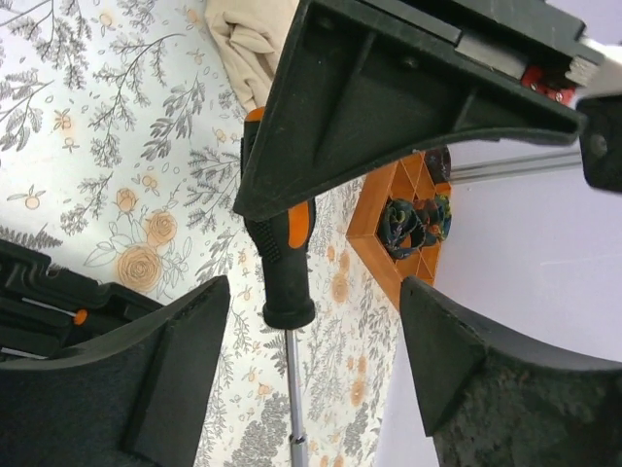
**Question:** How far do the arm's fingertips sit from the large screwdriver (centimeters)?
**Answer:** 2.4cm

